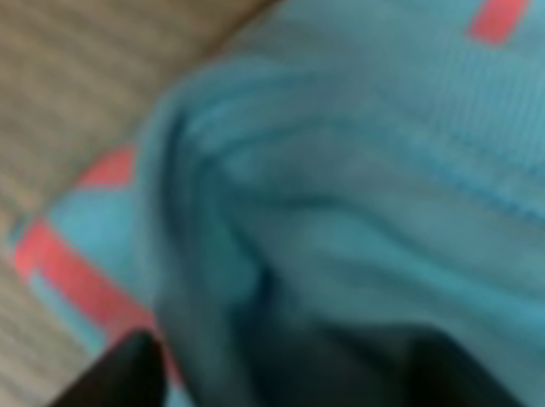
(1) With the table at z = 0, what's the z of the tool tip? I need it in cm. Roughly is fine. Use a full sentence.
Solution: The fingertips are 6 centimetres off the table.
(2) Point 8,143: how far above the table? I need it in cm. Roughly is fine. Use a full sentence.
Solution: Measured up from the table, point 8,143 is at 0 centimetres.
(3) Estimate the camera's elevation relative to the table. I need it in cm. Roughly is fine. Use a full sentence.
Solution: The camera is 15 centimetres above the table.
